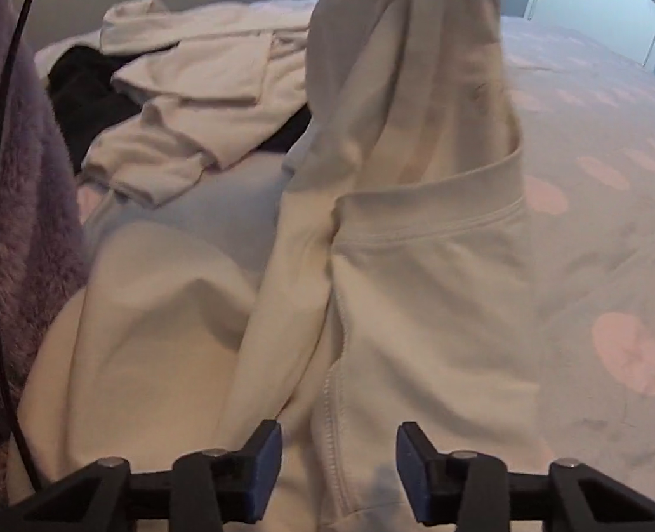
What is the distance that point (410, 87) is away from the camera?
0.23 metres

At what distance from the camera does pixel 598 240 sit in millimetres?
368

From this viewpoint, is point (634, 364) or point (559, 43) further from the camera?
point (559, 43)

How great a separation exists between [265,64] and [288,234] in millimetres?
275

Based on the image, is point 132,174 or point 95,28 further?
point 95,28

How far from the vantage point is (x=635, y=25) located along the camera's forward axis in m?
1.89

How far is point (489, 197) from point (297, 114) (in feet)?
0.80

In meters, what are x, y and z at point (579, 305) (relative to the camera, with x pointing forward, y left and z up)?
(0.304, -0.180, -0.024)

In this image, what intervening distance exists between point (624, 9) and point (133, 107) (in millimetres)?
2637

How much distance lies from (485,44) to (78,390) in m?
0.25

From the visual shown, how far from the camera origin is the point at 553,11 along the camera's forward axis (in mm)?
2272

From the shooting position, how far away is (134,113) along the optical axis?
379mm

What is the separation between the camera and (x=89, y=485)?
0.07 meters

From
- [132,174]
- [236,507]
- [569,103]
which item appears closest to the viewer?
[236,507]

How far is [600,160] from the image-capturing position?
0.51 metres

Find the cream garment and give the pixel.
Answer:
(413, 247)

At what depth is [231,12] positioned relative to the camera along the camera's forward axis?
1.621 feet

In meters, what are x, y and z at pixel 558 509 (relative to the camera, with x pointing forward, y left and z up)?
(0.067, -0.040, -0.041)
